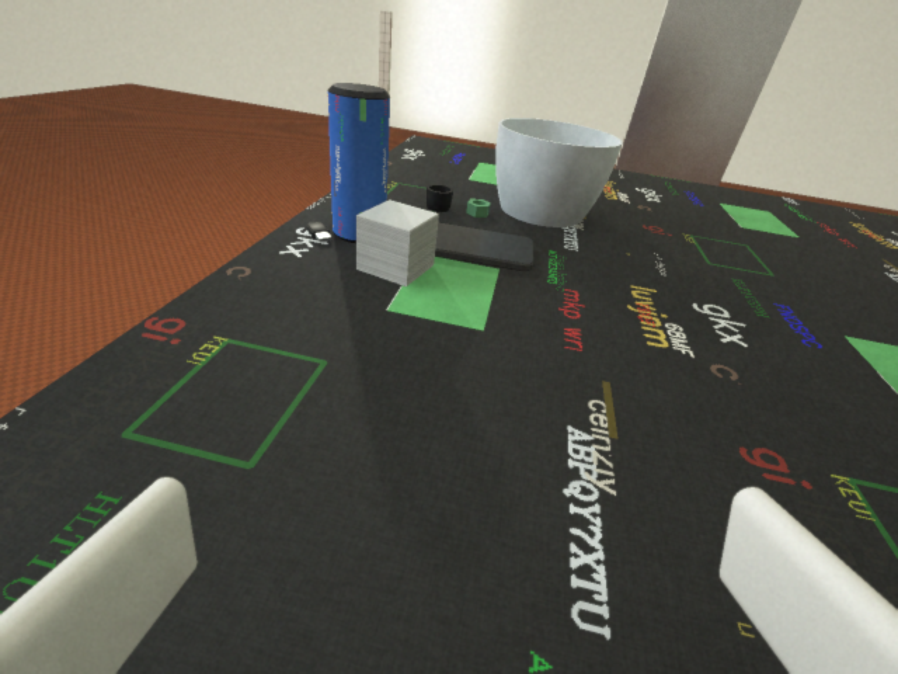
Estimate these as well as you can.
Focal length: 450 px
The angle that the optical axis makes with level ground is 35 deg.
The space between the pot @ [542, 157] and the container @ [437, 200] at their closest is 58 mm.
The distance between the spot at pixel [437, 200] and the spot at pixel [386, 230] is 187 mm.
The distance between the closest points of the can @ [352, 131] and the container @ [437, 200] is 88 mm.
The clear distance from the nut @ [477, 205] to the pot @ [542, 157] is 18 mm.
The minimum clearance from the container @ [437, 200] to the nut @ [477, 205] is 19 mm.
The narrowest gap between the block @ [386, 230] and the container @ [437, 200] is 129 mm.
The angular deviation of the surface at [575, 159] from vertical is 3 deg.
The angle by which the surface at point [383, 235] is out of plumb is 0 deg.
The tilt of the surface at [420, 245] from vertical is 0 deg.
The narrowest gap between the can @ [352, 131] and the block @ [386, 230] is 19 mm.
